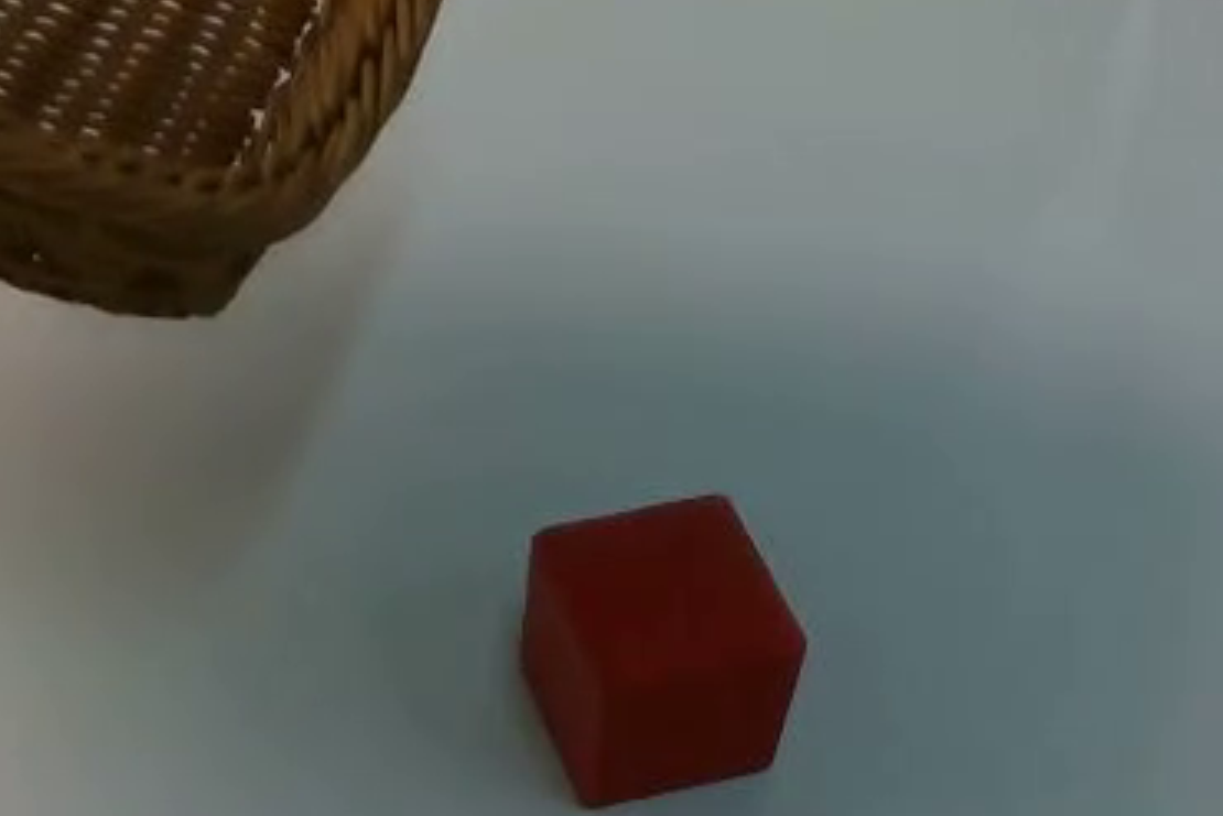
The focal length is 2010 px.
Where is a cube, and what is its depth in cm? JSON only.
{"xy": [666, 649], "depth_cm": 45.1}
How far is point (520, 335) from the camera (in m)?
0.598
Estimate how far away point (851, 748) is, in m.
0.498
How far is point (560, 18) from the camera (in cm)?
71.0
